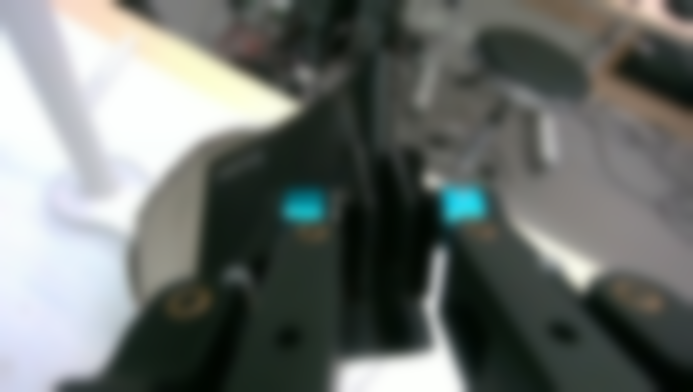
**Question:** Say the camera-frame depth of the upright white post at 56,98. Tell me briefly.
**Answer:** Somewhere near 0.18 meters.

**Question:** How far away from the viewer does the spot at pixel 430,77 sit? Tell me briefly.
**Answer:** Estimated at 1.60 meters.

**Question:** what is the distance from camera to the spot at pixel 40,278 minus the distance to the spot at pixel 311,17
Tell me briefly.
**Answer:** Looks like -1.19 meters.

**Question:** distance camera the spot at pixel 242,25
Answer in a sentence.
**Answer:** The camera is 1.61 meters from the spot at pixel 242,25.

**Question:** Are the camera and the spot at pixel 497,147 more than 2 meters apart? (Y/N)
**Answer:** N.

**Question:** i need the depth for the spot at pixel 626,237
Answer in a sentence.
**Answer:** It's roughly 1.37 meters from the lens.

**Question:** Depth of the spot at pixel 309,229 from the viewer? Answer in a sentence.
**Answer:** That's 0.08 meters.

